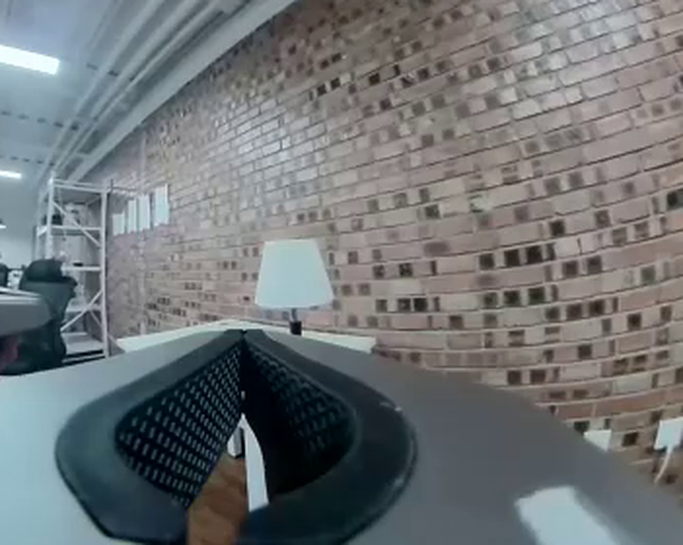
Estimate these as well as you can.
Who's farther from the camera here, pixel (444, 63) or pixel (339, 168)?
Pixel (339, 168)

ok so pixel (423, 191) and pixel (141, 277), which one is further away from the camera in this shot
Pixel (141, 277)

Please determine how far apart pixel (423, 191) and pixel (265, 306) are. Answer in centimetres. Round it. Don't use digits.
Sixty-four centimetres

